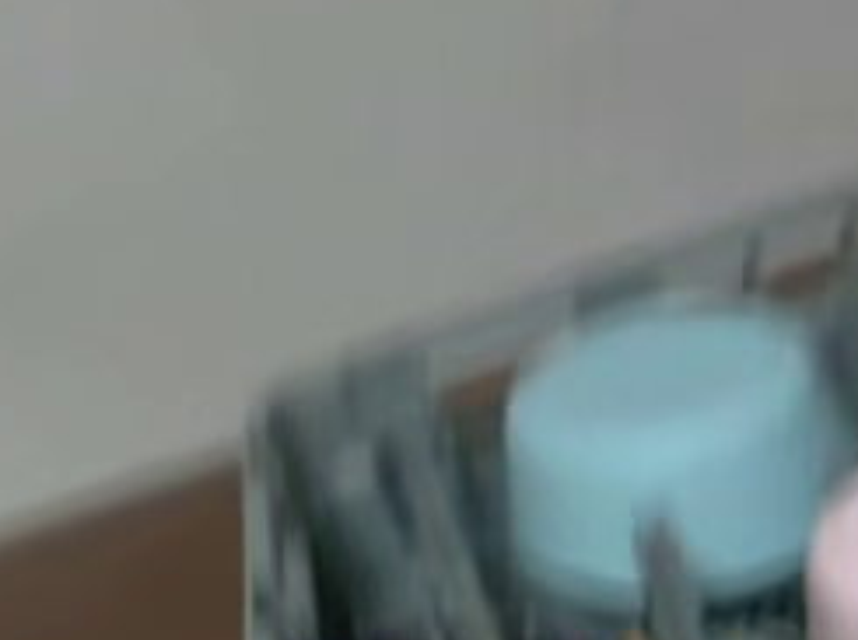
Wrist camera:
**Test: the light-blue cup at pixel (670, 414) width greater than 5 cm?**
Yes.

**Let me know the depth of the light-blue cup at pixel (670, 414). I need it in centimeters.**
33.5

